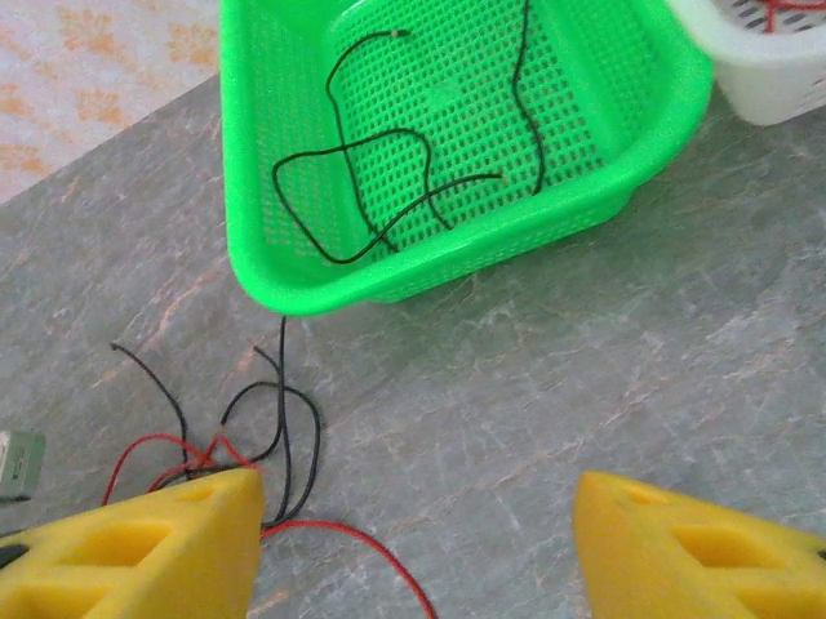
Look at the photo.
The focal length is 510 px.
(1) what depth is the white basket @ (769, 74) at
Solution: 0.200 m
(2) You're looking through the wrist camera. How would you move to aim straight at the green basket @ (614, 83)?
Solution: right by 0.117 m, up by 0.061 m
(3) How far in front of the tool tip does the green basket @ (614, 83) sit along the gripper's pointing direction, ignoring sideways offset?
Solution: 0.260 m
(4) Could you work out how far sideways the hand has to go to line up with the white basket @ (769, 74)?
Solution: right by 0.140 m
